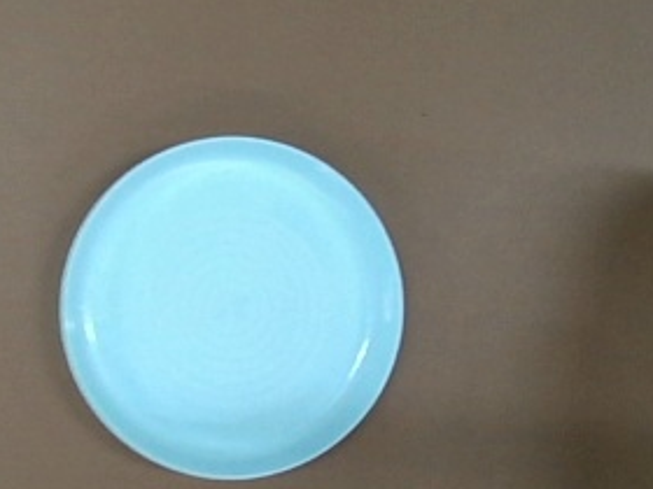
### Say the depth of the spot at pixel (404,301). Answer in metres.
Roughly 0.528 metres from the viewpoint.

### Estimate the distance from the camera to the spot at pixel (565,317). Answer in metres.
Somewhere near 0.550 metres.

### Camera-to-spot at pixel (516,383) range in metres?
About 0.541 metres.

